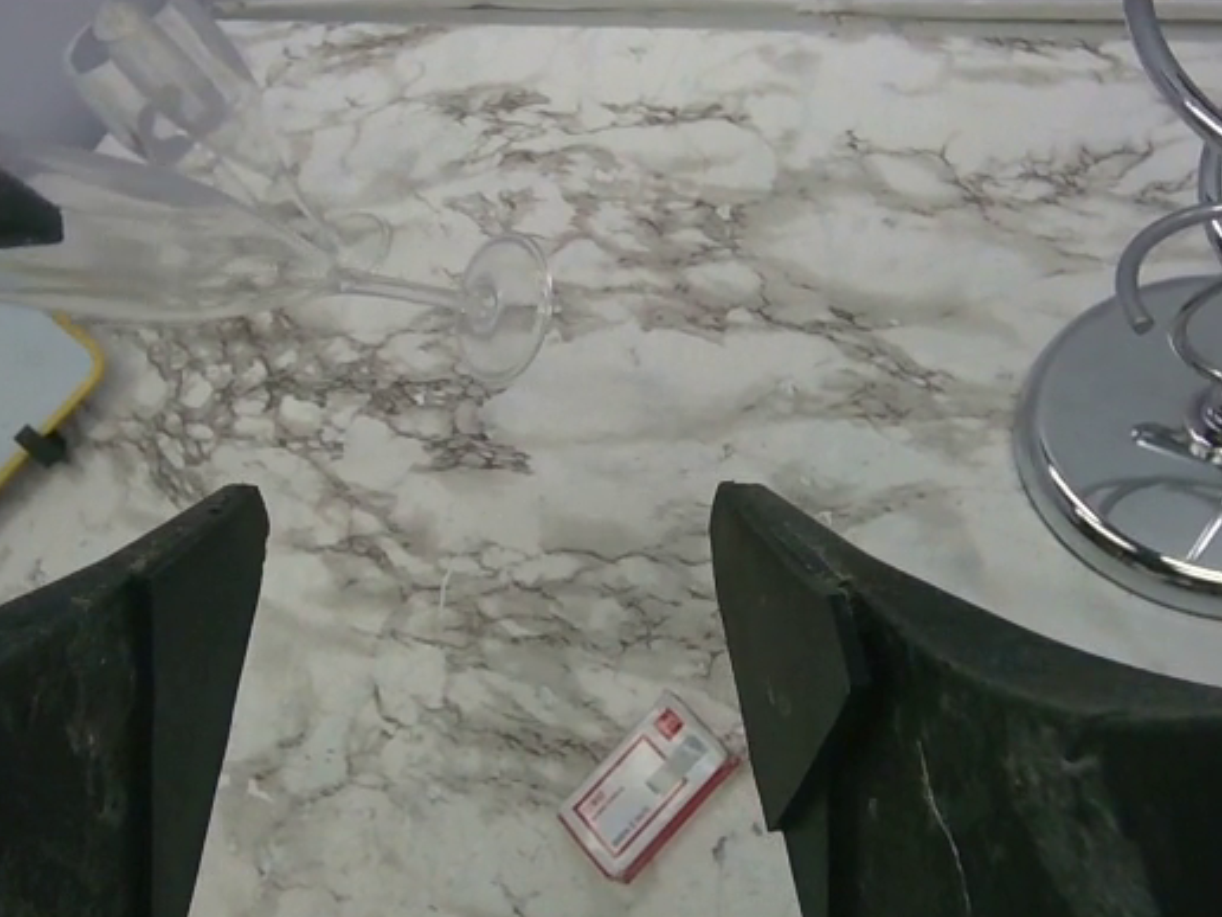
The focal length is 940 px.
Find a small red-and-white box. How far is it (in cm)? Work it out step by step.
Pixel: (671, 761)
Edges: (588, 851), (704, 726)
Apparent span = sqrt((704 - 588)^2 + (851 - 726)^2) = 171 px
Real span ≈ 6.9 cm
Distance from the camera = focal length * real span / apparent span = 940 * 6.9 / 171 = 37.9 cm
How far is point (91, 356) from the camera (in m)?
0.631
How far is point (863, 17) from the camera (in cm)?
57.0
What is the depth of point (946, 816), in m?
0.071
